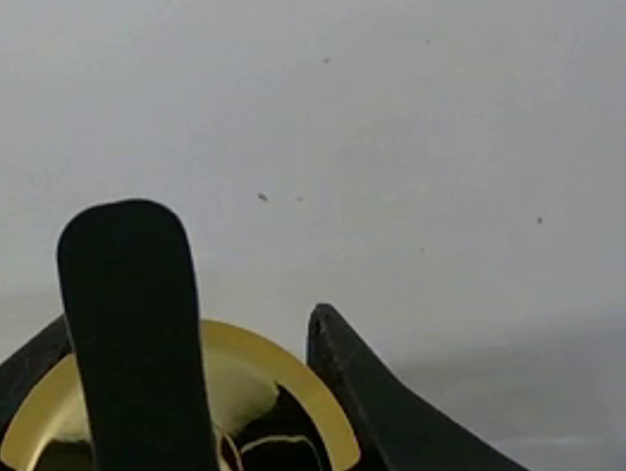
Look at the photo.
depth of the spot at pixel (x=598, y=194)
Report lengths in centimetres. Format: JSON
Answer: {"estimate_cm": 38.3}
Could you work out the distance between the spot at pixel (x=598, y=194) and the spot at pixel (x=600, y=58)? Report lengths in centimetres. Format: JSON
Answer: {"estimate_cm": 6.1}
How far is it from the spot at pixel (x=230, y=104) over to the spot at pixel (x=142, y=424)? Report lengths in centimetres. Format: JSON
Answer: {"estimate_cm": 31.3}
